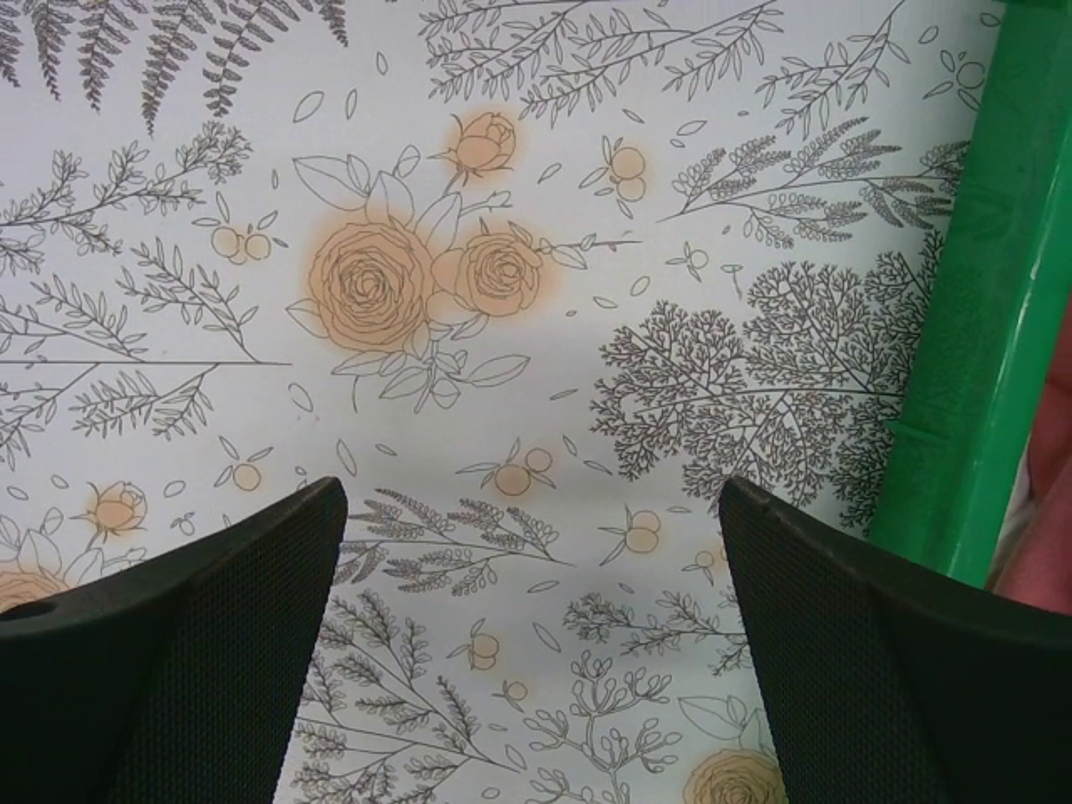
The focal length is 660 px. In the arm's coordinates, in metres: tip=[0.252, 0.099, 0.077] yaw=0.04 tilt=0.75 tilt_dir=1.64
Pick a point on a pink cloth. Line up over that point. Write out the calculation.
Pink cloth: at (1035, 577)
Spot straight below the gripper: (538, 442)
Error right in the image ≈ 0.132 m
Error up in the image ≈ -0.027 m
Image right, in the arm's axes = (cos(yaw), sin(yaw)) = (cos(0.04), sin(0.04)) = (0.999, 0.040)
Image up, in the arm's axes = (-sin(yaw), cos(yaw)) = (-0.040, 0.999)
Move = error right × image right + error up × image up = 0.132 × (0.999, 0.040) + (-0.027) × (-0.040, 0.999) = (0.133, -0.022) m
New position = tip + move = (0.252, 0.099) + (0.133, -0.022) = (0.385, 0.077) m
Distance to move = √(0.133² + (-0.022)²) = 0.135 m
Already lined up (within 0.02 m)? 0.135 ≥ 0.02, so no
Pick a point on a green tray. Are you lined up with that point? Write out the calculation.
Green tray: at (1002, 283)
Spot straight below the gripper: (538, 442)
Error right in the image ≈ 0.111 m
Error up in the image ≈ 0.048 m
Image right, in the arm's axes = (cos(yaw), sin(yaw)) = (cos(0.04), sin(0.04)) = (0.999, 0.040)
Image up, in the arm's axes = (-sin(yaw), cos(yaw)) = (-0.040, 0.999)
Move = error right × image right + error up × image up = 0.111 × (0.999, 0.040) + 0.048 × (-0.040, 0.999) = (0.109, 0.052) m
New position = tip + move = (0.252, 0.099) + (0.109, 0.052) = (0.361, 0.151) m
Distance to move = √(0.109² + 0.052²) = 0.121 m
Lined up (within 0.02 m)? 0.121 ≥ 0.02, so no
